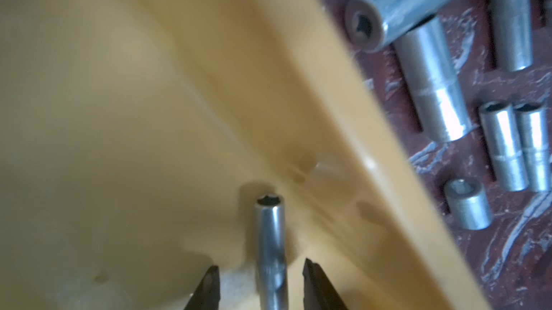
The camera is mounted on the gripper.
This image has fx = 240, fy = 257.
Which lateral direction should the short socket seen at (497, 121) be displaced in so that it is horizontally centred in the frame, the camera remaining stationary? Answer in JSON.
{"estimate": "left"}

what move in the camera's directions, left/right, up/down and forward/back, gets the slim socket seen at (531, 116) to where the short socket seen at (497, 121) is? (in millimeters) Count right and down and forward as positive. Answer in JSON.
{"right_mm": -22, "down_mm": 3, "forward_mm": -5}

